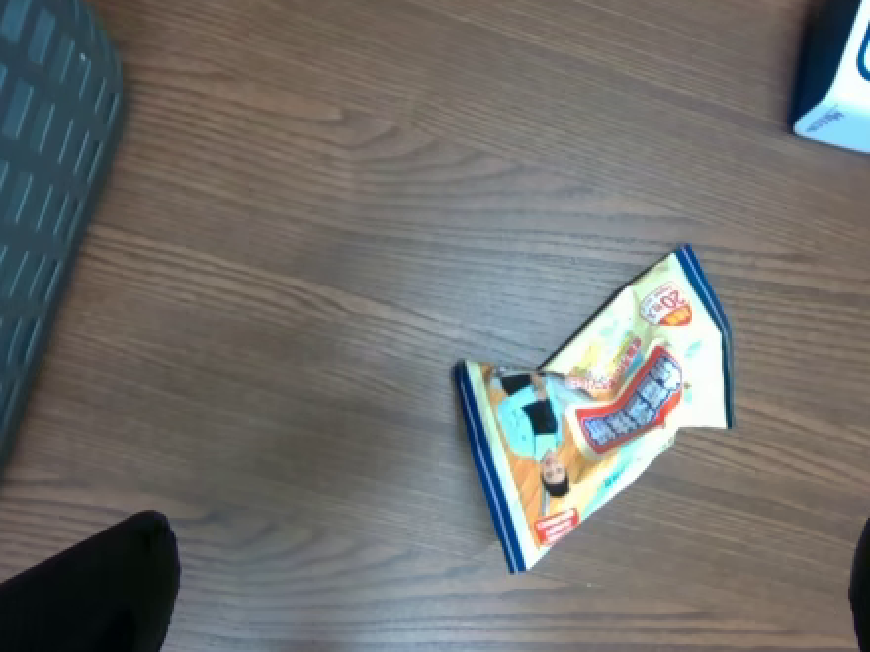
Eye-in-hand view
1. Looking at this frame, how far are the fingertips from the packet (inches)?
13.0 inches.
